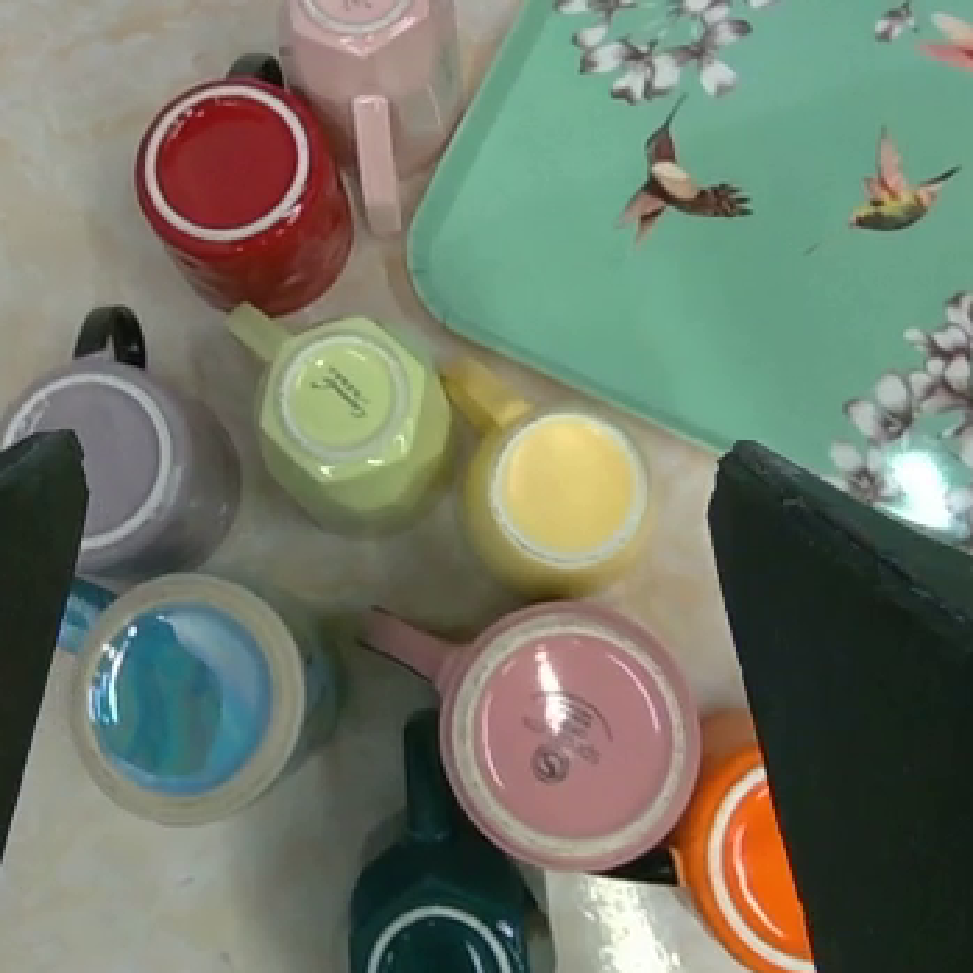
Mirror the photo across its vertical centre line. From the red mug at (243, 190), which way is the yellow mug at (558, 497) now, right or left?

Left.

Suppose the planner flips the frame vertically. Which side, left or right, holds the grey mug at (124, 464)?

Left.

Viewed from the camera, which direction does the dark teal mug at (447, 929) move if it trades places with the red mug at (243, 190): right or left?

Left.

Measured horizontally, which is nearer the left border of the photo: the yellow mug at (558, 497) or the pale green mug at (347, 419)?

The pale green mug.

Suppose an object were set at the exact midpoint of the orange mug at (759, 874) and the pale pink mug at (369, 37). Would it show up left of the orange mug at (759, 874) in the image?

Yes.

